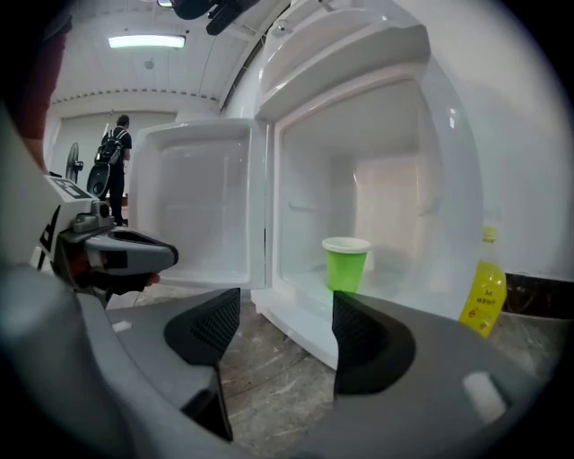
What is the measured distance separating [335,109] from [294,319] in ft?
1.054

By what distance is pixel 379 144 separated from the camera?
0.226 metres

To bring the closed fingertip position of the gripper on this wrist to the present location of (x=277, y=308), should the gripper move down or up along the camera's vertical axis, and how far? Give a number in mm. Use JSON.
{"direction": "down", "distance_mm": 82}

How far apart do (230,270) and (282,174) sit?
22.4 centimetres

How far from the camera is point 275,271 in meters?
0.252

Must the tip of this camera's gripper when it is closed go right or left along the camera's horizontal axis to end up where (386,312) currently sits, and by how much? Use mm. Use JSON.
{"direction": "right", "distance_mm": 55}

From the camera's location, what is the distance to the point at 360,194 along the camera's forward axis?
0.282 meters

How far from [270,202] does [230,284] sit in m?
0.181

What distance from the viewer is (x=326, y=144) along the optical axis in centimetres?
27.0

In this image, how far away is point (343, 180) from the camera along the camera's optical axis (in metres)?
0.308

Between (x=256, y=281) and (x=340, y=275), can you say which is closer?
(x=340, y=275)

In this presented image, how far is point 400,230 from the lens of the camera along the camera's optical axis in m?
0.219

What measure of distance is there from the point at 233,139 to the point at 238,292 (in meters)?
0.299

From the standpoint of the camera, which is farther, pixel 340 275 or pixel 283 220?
pixel 283 220

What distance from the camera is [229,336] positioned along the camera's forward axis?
6.7 cm

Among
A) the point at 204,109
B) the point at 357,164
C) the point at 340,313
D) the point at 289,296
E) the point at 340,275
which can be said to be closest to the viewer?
the point at 340,313

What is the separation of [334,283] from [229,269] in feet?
0.687

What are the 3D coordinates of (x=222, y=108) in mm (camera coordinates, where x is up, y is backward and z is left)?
(2930, -2638, 1542)

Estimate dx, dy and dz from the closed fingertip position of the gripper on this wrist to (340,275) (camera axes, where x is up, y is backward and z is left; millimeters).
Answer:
(-21, -73, -89)

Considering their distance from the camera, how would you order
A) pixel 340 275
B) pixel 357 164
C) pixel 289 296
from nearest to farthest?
pixel 340 275 → pixel 289 296 → pixel 357 164

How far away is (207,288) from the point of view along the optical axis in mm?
243

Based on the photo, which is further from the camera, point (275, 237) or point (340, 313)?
point (275, 237)

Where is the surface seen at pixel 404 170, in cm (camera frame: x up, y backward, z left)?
(10.7, -20.7, -24.3)

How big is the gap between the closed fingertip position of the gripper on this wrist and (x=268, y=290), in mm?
165

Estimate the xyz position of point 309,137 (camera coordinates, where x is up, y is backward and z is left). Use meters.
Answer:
(0.178, -0.248, -0.054)

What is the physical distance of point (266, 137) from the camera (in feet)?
0.802

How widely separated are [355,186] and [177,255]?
1.171 feet
